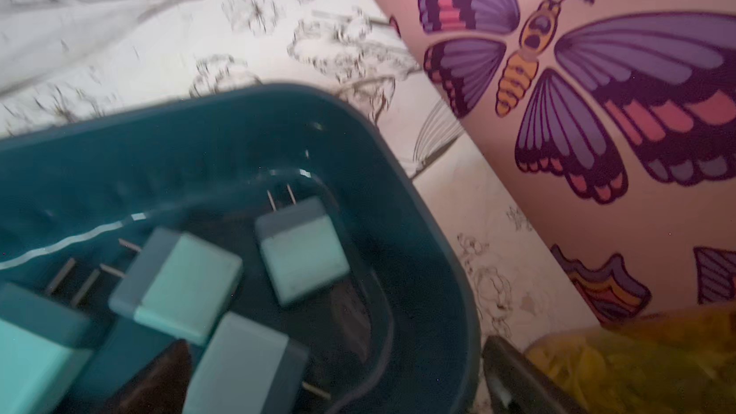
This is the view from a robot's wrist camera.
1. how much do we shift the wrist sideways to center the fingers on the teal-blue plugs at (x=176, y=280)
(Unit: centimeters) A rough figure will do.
8 cm left
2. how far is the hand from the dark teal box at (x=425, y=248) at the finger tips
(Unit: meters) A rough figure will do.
0.07 m
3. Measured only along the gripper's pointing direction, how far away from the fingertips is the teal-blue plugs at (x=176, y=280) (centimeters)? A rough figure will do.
5 cm
